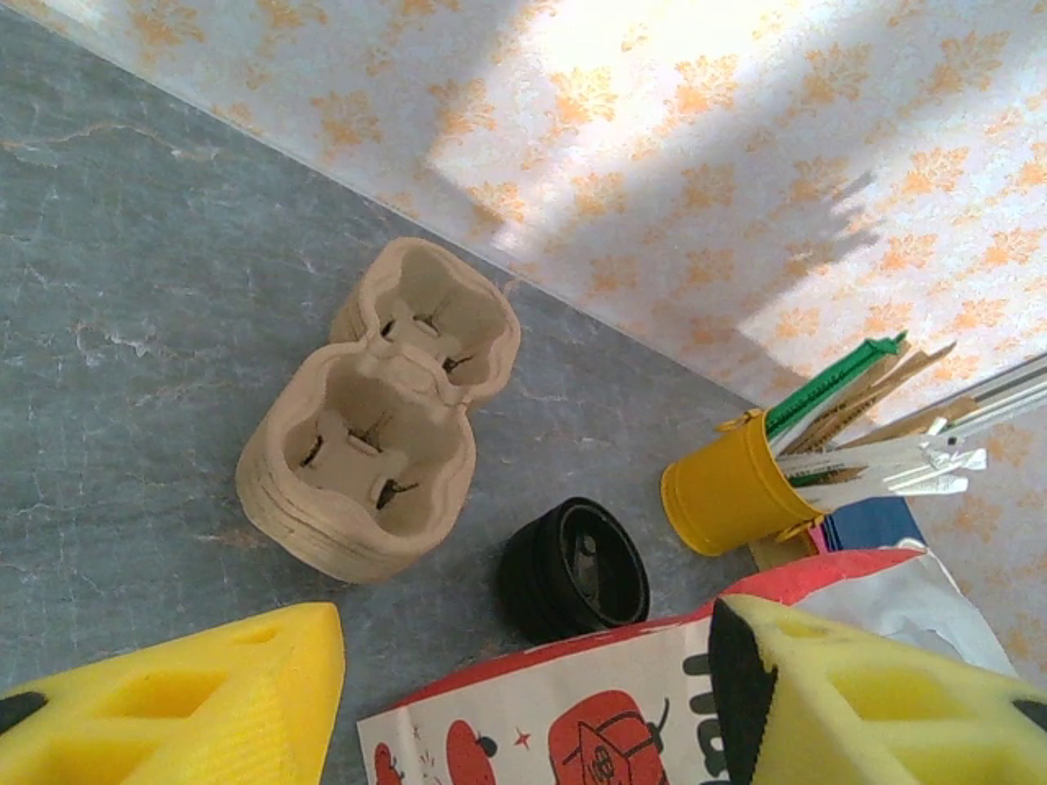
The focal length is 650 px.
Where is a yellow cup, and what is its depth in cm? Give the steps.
Pixel: (728, 497)
Edge pixels: (705, 447), (759, 538)
Span in the image = √((759 − 705)² + (538 − 447)²) = 106 px
Real span ≈ 8.7 cm
Depth = focal length × real span ÷ span in the image = 650 × 8.7 ÷ 106 = 53.3 cm
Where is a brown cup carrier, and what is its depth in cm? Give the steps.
Pixel: (354, 473)
Edge pixels: (307, 359), (472, 474)
Span in the image = √((472 − 307)² + (474 − 359)²) = 201 px
Real span ≈ 10.5 cm
Depth = focal length × real span ÷ span in the image = 650 × 10.5 ÷ 201 = 34.0 cm
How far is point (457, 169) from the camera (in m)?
0.551
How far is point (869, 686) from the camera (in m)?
0.070
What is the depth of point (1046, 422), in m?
0.731
